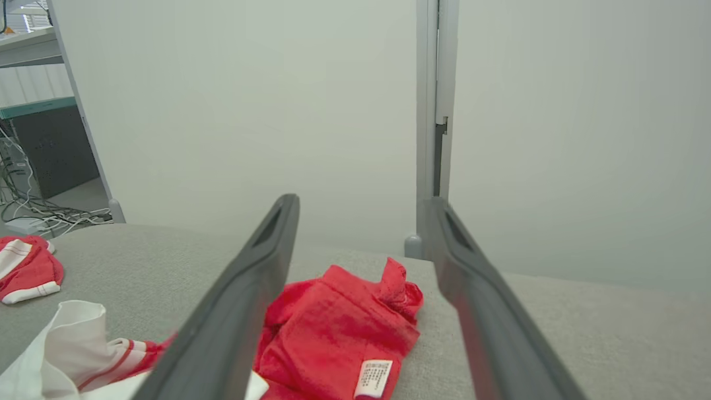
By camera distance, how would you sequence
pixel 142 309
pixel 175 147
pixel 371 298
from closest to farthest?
1. pixel 371 298
2. pixel 142 309
3. pixel 175 147

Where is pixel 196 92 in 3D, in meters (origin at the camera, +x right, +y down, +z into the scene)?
(-0.379, -0.258, 0.763)

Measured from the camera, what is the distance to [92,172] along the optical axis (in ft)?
6.332

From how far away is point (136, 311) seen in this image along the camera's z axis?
348 millimetres

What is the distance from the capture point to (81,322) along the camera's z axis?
0.723 feet

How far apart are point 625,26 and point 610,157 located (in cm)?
20.3

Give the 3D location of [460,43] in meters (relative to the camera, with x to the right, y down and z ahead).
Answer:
(0.179, -0.269, 0.532)

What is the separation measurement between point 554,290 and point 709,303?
15.9cm

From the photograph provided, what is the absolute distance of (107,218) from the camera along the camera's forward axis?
1.438 m

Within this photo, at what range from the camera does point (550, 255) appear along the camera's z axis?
2.036 ft

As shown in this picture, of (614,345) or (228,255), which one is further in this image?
(228,255)

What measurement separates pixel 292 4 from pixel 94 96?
0.682 m

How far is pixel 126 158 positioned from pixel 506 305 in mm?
1132

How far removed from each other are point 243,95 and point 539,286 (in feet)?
2.216

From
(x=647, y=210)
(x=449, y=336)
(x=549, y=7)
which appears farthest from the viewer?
(x=647, y=210)

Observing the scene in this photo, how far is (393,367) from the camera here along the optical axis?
0.232 m

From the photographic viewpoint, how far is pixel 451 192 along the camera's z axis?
2.104 ft

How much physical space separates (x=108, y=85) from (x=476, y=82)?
0.936 metres

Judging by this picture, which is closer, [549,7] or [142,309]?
[142,309]

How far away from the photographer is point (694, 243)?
1.698ft

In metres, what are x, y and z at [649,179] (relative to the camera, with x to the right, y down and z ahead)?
(0.492, -0.034, 0.507)

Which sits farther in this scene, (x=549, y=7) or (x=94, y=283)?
(x=549, y=7)

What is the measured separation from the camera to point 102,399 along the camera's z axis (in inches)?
7.87
